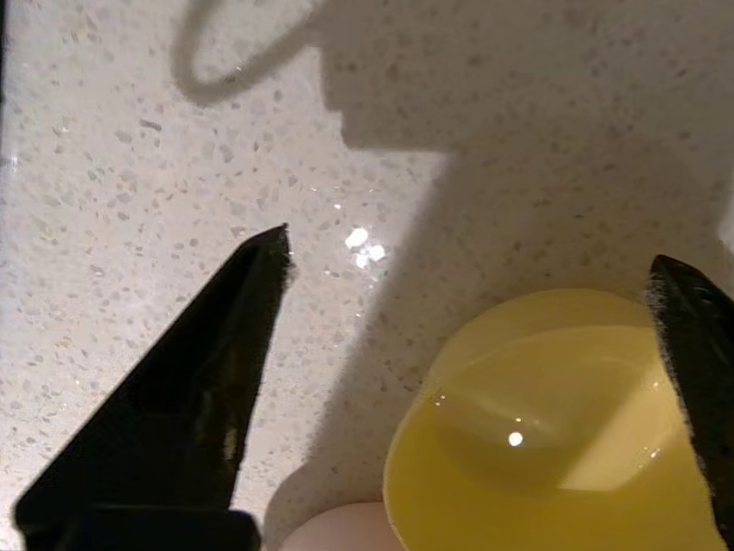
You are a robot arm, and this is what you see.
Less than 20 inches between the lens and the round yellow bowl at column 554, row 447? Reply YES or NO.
YES.

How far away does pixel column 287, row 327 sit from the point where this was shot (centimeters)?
21.1 centimeters.

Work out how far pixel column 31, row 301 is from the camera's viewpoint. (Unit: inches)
8.6 inches.

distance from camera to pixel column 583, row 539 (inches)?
8.1 inches.

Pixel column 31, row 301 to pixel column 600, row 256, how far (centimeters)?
20.8 centimeters.

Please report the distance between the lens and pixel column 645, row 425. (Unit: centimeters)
20.5 centimeters.

